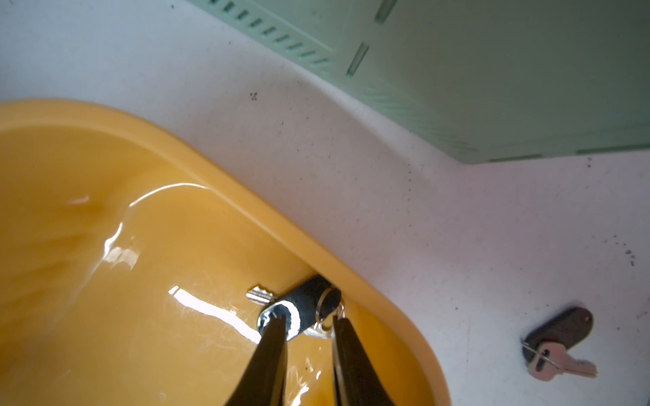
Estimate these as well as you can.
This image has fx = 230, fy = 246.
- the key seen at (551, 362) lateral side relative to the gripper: Right.
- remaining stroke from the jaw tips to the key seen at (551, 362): 0.9 in.
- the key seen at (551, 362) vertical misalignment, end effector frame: Down by 2.3 in.
